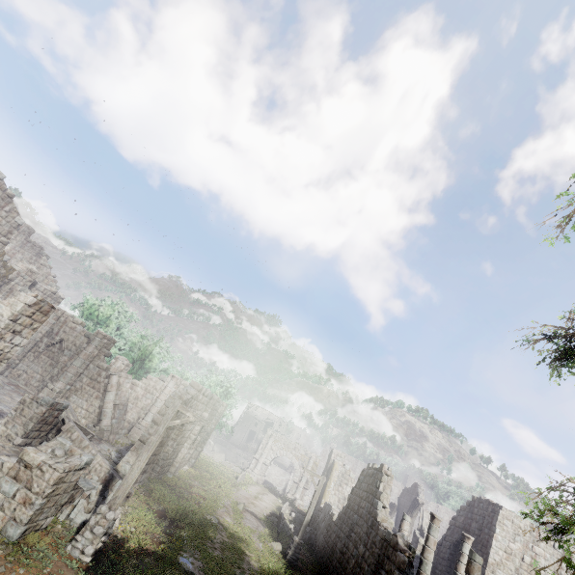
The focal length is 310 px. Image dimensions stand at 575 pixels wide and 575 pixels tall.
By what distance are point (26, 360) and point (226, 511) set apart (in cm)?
1884

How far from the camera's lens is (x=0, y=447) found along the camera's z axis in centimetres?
1216

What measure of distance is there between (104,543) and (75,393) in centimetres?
1697

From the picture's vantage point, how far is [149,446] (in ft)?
33.0

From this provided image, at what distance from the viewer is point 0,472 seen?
860 cm

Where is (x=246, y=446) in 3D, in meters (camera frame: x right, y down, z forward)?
(-10.04, 38.81, 73.88)

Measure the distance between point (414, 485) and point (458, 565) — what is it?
1863 cm

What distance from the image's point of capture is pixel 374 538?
13756mm

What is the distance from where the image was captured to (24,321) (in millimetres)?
10820

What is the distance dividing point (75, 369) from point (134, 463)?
56.5 ft

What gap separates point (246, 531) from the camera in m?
17.6

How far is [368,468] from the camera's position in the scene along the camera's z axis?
19.0 metres

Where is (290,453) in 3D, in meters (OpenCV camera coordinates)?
(0.39, 21.24, 38.57)

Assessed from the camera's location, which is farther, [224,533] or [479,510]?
[479,510]

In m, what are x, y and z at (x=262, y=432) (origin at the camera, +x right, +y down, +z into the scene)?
(-6.41, 37.57, 78.24)

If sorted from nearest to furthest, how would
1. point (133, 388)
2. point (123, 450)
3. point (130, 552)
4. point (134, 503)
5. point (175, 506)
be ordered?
point (130, 552)
point (134, 503)
point (175, 506)
point (123, 450)
point (133, 388)

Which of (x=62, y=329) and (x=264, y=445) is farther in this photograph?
(x=264, y=445)

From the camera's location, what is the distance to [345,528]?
17.8 metres

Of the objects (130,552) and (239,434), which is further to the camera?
(239,434)

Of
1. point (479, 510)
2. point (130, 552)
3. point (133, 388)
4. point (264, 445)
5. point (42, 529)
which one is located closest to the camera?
point (42, 529)

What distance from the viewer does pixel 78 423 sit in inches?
739

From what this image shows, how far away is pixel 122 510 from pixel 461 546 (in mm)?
18618

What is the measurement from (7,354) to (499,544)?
29.0 m
